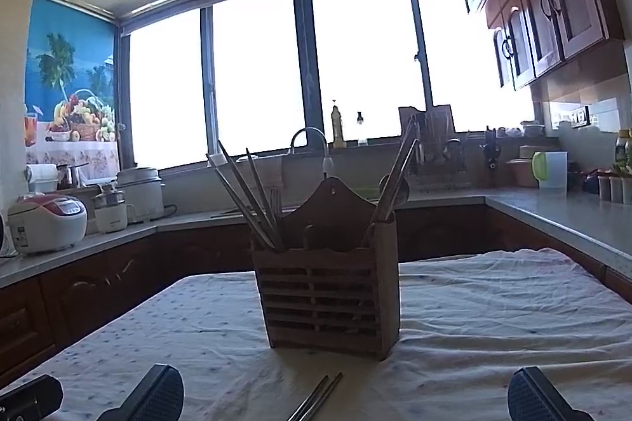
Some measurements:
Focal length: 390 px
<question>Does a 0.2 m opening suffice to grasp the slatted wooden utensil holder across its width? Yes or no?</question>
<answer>yes</answer>
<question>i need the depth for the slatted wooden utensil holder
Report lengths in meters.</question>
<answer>Roughly 0.40 m.</answer>
